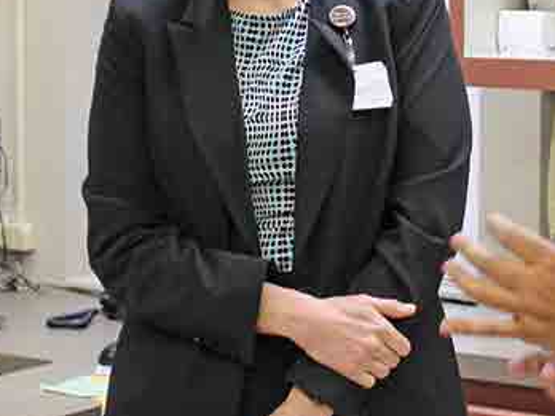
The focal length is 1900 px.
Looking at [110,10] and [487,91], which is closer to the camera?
[110,10]

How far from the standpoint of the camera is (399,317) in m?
2.37

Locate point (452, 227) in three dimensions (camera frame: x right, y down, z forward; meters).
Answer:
(0.22, 0.02, 2.43)

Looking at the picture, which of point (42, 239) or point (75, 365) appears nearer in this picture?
point (75, 365)

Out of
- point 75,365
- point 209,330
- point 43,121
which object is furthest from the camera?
point 43,121

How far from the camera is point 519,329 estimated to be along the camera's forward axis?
4.82ft

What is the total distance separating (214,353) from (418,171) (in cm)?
35

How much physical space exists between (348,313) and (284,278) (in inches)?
4.9

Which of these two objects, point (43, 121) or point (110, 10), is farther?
point (43, 121)

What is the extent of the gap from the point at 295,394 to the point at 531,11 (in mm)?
1388

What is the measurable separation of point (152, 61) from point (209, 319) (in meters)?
0.35

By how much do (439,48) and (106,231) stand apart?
0.49 m

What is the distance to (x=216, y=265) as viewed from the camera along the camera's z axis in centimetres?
236

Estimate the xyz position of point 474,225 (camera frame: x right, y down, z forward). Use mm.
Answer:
(409, 36, 3946)

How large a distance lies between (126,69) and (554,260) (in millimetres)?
1128

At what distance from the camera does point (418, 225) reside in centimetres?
240

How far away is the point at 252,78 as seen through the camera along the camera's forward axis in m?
2.44

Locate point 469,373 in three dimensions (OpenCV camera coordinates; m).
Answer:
(0.33, 0.29, 3.28)

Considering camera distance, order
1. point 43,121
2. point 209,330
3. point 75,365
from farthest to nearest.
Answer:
point 43,121, point 75,365, point 209,330

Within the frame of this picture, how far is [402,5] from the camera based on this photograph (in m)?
2.46

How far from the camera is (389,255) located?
2389 millimetres

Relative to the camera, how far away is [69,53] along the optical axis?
4.37m

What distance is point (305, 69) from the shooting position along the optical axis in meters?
2.42
